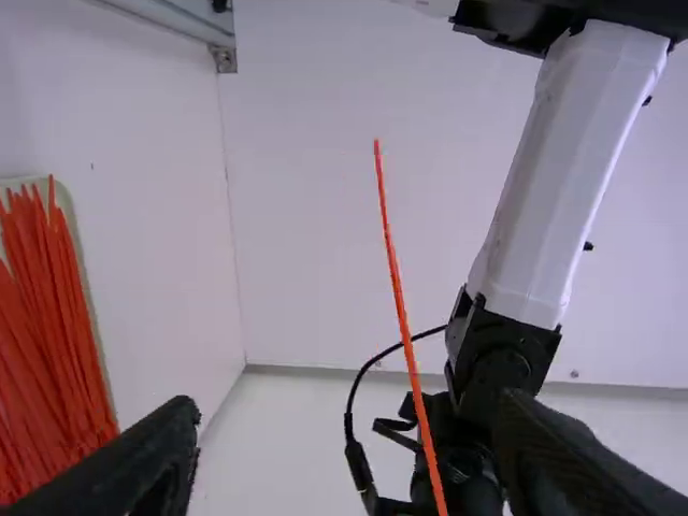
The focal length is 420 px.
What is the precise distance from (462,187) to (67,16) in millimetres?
626

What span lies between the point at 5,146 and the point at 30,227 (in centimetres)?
7.1

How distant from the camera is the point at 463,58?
714 mm

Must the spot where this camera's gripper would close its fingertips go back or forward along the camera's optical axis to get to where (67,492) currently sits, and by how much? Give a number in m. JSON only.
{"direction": "back", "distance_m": 0.038}

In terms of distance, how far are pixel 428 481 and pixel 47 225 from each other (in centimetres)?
40.0

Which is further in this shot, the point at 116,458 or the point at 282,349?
the point at 282,349

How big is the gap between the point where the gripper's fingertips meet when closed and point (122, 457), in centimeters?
4.6

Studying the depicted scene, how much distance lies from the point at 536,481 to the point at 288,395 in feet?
2.873

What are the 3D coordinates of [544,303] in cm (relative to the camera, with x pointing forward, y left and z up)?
(26.7, -12.7, -2.6)

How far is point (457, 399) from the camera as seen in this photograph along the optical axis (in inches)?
11.52

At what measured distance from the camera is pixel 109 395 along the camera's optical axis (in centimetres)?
48.7

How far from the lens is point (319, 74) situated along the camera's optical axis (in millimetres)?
746

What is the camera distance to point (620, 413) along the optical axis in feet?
2.738

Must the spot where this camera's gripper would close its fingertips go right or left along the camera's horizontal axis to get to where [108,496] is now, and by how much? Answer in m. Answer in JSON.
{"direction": "left", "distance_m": 0.035}

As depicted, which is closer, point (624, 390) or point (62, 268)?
point (62, 268)

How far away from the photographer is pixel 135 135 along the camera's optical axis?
53.5 centimetres

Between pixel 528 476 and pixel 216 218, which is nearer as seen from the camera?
pixel 528 476

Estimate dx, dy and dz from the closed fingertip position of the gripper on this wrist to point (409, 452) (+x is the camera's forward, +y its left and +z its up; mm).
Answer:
(657, -113, -304)

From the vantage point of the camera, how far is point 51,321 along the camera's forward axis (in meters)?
0.403

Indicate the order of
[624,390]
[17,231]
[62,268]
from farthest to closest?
[624,390] > [62,268] > [17,231]

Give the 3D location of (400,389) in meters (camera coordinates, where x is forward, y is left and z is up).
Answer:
(0.922, -0.121, -0.277)

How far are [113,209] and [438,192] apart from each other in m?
0.542

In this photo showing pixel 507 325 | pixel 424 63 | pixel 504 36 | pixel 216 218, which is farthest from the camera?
pixel 216 218

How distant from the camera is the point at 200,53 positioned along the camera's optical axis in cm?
69.9

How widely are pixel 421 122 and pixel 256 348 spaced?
1.948ft

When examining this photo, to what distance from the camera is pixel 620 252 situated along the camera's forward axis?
2.591 ft

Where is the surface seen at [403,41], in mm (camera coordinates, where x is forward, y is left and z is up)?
(715, -99, 378)
